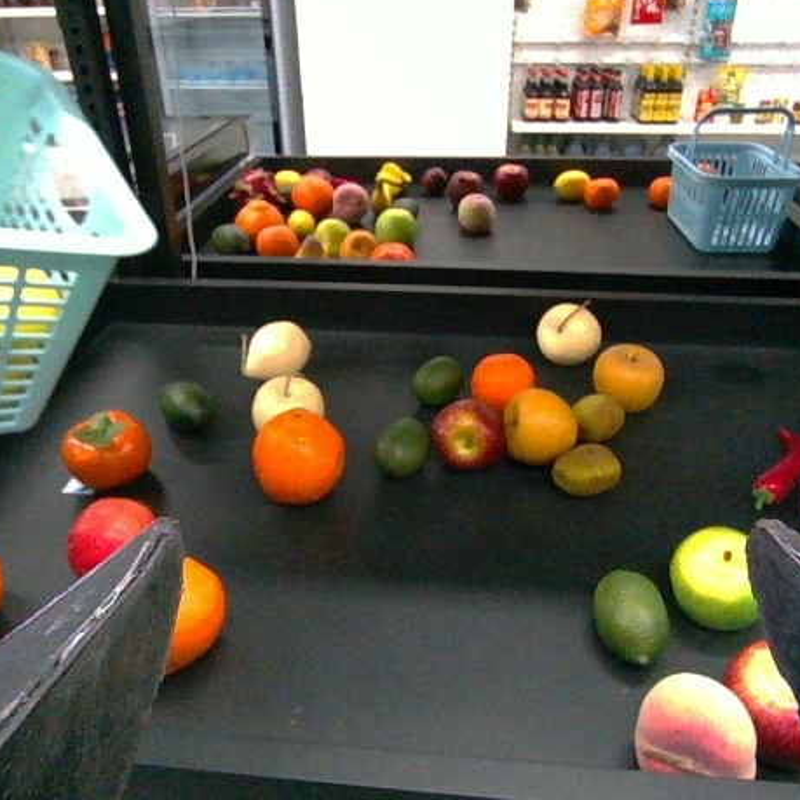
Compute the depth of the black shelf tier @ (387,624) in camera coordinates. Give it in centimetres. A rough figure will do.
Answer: roughly 61 cm
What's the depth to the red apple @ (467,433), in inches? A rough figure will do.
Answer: roughly 30 in
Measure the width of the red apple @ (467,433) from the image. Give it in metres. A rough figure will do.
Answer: roughly 0.08 m
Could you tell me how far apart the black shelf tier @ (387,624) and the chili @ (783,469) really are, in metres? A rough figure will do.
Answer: roughly 0.47 m
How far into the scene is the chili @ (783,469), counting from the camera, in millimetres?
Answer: roughly 754 mm
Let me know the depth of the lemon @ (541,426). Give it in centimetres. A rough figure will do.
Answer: roughly 77 cm
